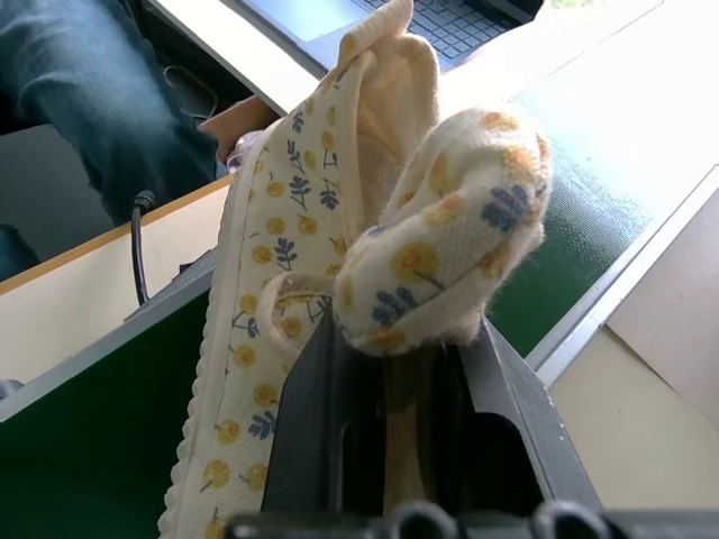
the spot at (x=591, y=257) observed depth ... 0.146 m
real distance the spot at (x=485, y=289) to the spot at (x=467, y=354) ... 0.013 m
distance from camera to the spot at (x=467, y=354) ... 0.068 m
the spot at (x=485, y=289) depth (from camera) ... 0.061 m
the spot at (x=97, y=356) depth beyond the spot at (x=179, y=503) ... 0.029 m
